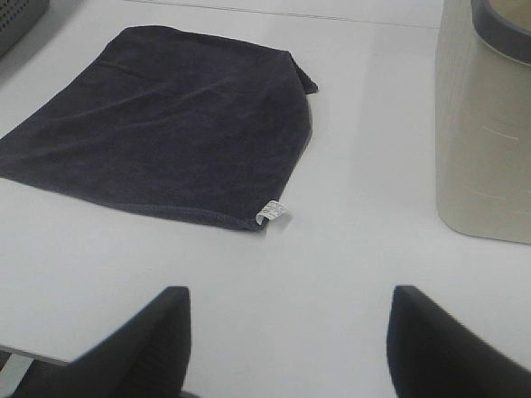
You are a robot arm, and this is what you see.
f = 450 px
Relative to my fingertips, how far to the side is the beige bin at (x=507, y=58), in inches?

5.3 in to the right.

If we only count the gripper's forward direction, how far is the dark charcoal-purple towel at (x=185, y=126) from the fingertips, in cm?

About 42.0 cm.

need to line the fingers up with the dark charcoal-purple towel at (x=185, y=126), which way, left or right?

Left.

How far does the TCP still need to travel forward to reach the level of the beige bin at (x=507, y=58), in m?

About 0.182 m.

